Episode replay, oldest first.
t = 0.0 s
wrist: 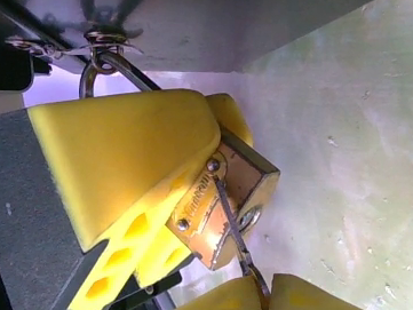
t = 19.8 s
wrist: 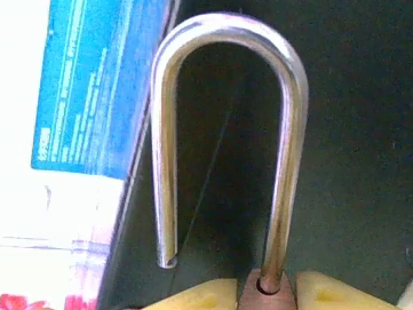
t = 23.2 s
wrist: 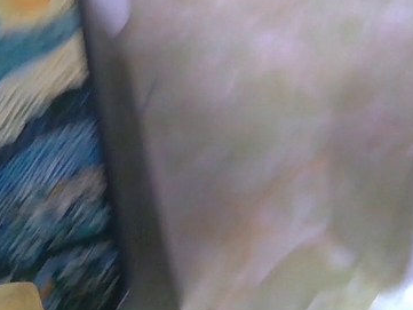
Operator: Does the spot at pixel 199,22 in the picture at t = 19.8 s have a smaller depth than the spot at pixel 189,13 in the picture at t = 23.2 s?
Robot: yes
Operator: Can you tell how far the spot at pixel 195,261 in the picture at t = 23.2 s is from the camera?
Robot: about 24 cm
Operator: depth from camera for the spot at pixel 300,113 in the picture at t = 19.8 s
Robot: about 7 cm
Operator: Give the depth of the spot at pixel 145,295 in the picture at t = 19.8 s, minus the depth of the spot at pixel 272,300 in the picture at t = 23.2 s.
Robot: -12 cm
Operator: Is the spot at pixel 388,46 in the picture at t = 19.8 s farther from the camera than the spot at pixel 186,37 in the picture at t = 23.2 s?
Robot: no
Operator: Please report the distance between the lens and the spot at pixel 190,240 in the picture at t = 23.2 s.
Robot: about 24 cm
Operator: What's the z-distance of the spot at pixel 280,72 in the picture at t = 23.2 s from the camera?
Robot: about 27 cm
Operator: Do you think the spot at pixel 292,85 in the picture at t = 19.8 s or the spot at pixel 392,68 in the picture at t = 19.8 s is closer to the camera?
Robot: the spot at pixel 292,85 in the picture at t = 19.8 s
